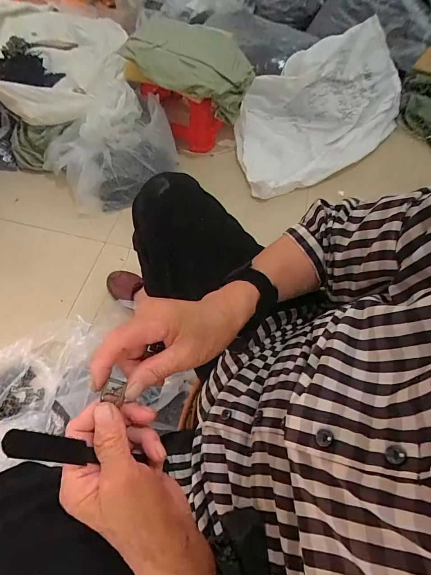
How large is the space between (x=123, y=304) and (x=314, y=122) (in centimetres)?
109.5

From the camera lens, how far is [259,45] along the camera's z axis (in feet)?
4.722

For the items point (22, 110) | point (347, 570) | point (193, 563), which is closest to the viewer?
point (347, 570)

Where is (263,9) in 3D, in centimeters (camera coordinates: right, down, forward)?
(22.4, -128.2, 153.9)

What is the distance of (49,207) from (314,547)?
1.219 meters

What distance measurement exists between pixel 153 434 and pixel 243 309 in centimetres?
13.3

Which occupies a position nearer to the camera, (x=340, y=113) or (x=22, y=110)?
(x=22, y=110)

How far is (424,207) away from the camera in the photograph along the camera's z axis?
26.6cm

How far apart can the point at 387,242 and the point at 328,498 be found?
20.8 centimetres

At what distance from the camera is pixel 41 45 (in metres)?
1.271

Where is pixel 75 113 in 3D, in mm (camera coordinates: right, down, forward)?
(-457, -567, 1085)

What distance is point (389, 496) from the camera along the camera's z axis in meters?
0.184

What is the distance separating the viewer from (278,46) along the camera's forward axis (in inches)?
56.14

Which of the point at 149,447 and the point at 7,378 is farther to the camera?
the point at 7,378

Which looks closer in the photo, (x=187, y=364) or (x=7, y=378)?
(x=187, y=364)

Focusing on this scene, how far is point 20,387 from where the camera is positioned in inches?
31.72

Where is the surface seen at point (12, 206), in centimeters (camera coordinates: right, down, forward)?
(-67.8, -26.9, 111.2)

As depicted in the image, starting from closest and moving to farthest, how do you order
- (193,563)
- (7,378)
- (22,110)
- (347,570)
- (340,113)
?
(347,570)
(193,563)
(7,378)
(22,110)
(340,113)

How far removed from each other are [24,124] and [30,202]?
0.260 meters

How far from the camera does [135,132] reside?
3.664 ft

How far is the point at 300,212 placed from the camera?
133.3 cm

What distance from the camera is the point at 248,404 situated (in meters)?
0.356

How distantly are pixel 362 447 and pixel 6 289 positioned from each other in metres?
1.041
